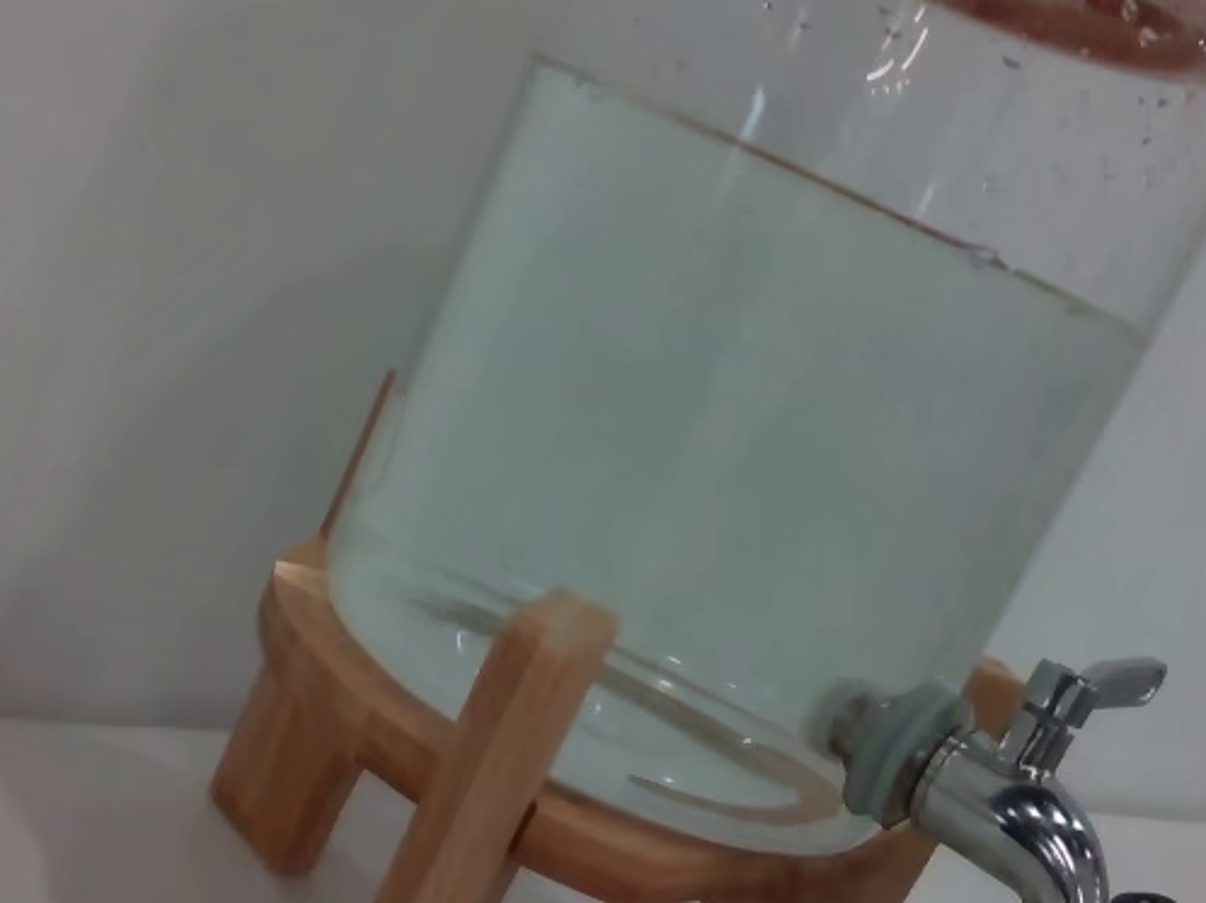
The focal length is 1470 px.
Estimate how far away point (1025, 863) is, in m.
0.284
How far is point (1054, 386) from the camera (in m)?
0.286
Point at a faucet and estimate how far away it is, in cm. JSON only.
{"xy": [979, 792], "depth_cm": 29.2}
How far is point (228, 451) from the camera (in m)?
0.443
